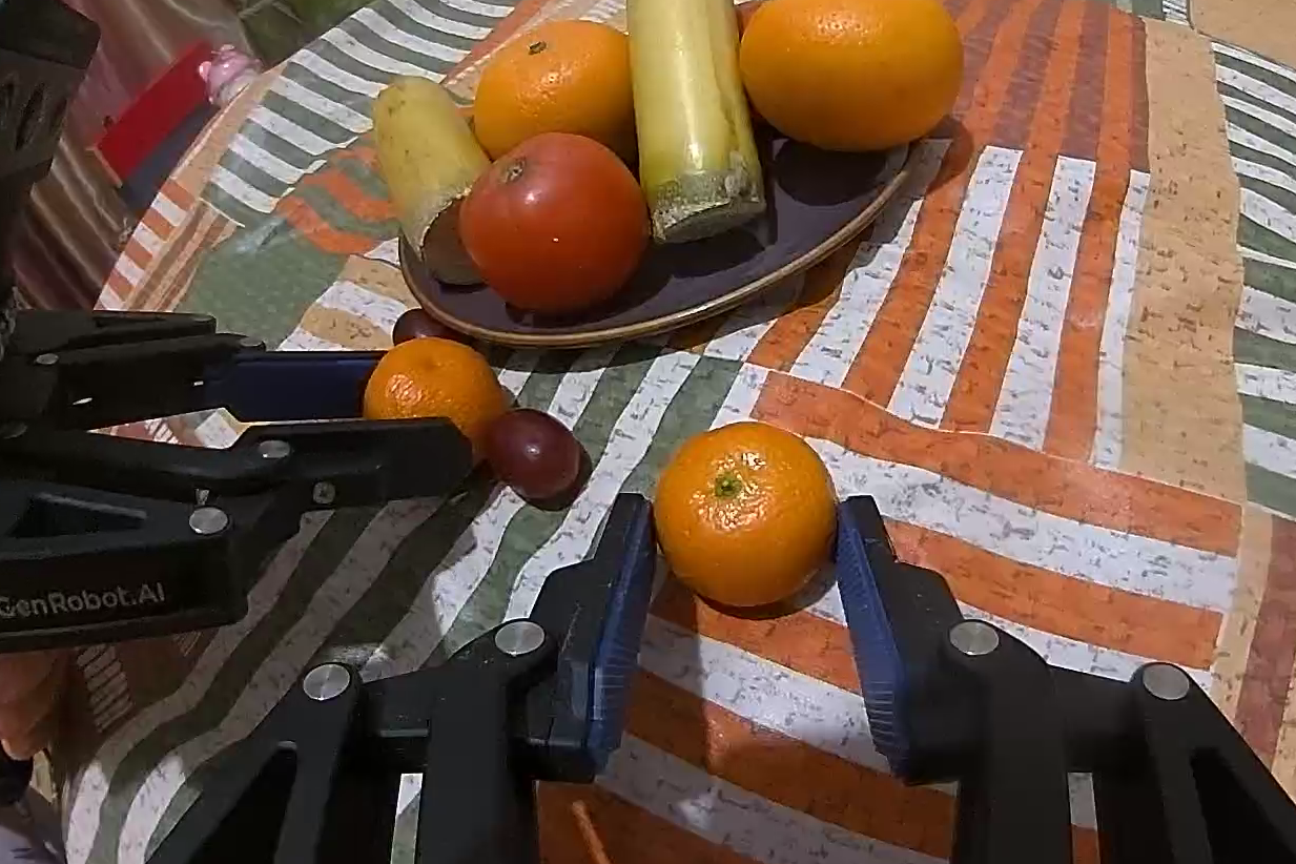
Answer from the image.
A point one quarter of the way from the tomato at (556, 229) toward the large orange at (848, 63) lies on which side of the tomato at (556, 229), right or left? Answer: Right.
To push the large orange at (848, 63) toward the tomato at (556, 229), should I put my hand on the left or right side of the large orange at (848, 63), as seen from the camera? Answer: Right.
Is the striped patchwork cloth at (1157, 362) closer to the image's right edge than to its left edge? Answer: Yes.
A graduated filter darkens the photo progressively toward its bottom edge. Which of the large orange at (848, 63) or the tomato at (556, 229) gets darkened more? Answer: The tomato.
